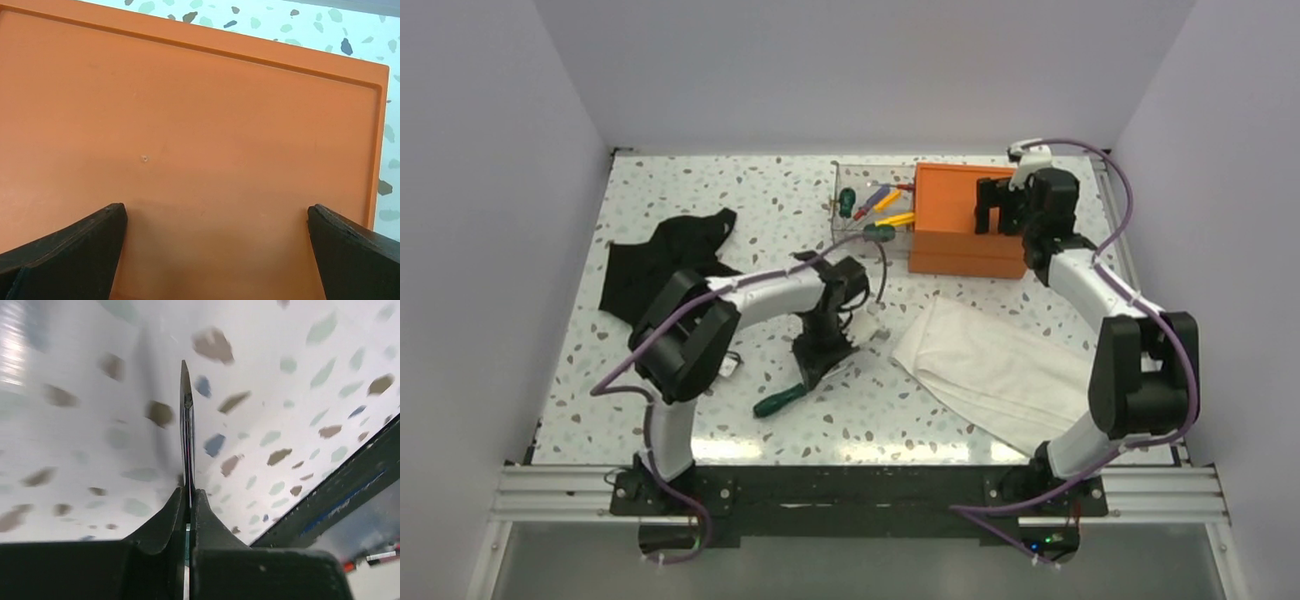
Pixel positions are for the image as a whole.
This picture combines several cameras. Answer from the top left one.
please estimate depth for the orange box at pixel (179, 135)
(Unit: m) 0.165m
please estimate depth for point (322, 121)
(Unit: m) 0.165m
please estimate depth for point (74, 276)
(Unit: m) 0.102m
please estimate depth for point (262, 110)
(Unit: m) 0.168m
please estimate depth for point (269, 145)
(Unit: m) 0.162m
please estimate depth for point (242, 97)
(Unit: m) 0.171m
